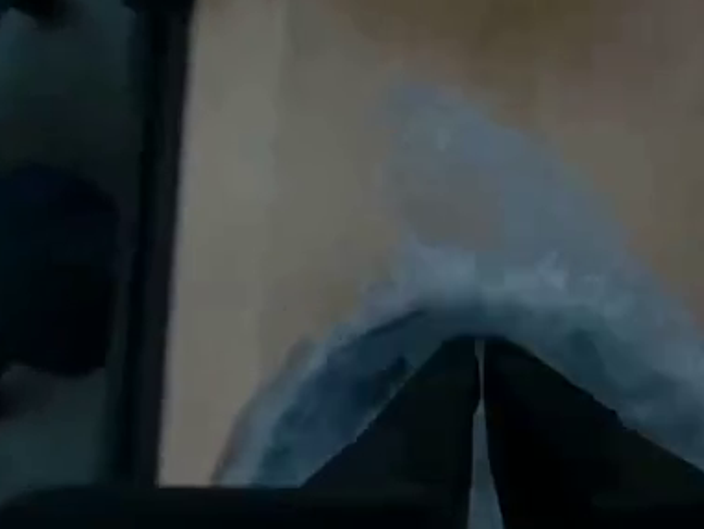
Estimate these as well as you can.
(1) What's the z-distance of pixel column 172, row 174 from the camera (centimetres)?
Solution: 21.0 centimetres
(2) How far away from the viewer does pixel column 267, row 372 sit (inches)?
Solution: 7.9 inches
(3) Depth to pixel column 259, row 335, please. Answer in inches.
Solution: 7.9 inches
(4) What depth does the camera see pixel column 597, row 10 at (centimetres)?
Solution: 19.2 centimetres
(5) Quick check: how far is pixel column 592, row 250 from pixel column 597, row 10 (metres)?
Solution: 0.081 metres
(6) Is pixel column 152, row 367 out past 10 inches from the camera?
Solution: No
